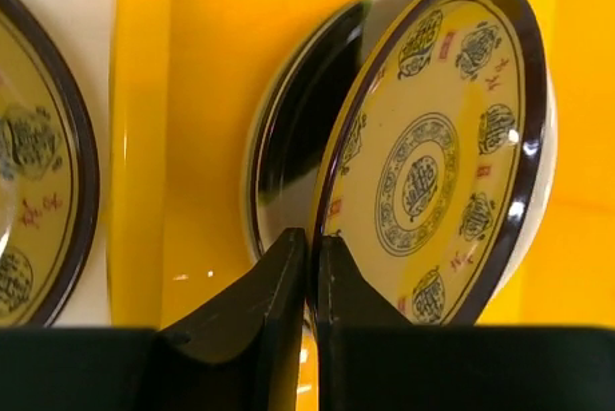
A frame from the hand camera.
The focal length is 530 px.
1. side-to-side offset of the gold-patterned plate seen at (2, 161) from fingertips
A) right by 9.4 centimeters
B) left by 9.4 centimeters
B
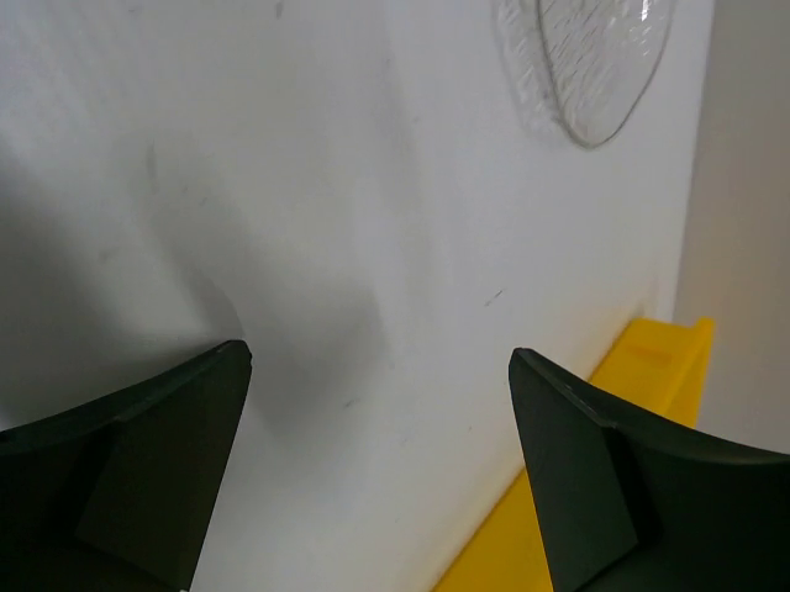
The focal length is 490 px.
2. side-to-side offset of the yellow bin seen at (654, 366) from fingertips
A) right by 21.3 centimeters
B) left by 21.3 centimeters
A
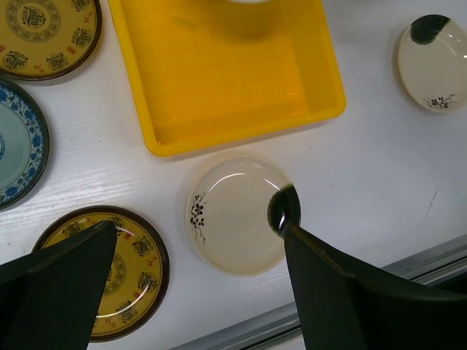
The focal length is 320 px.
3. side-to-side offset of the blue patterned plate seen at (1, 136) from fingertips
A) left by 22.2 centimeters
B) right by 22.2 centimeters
A
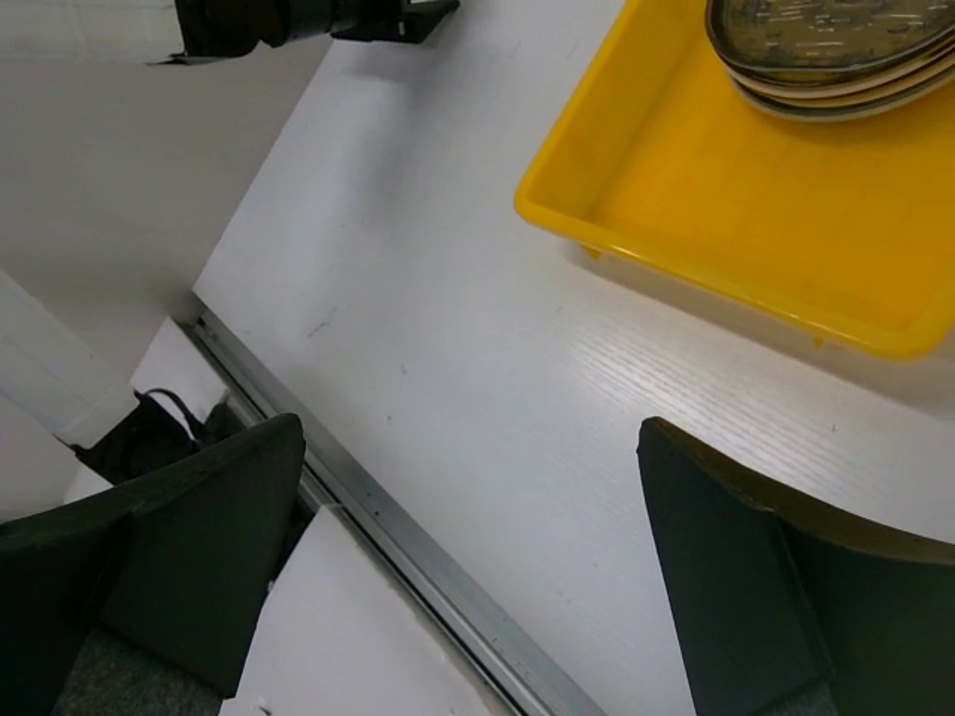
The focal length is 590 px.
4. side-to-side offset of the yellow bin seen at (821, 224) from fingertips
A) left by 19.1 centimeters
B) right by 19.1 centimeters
B
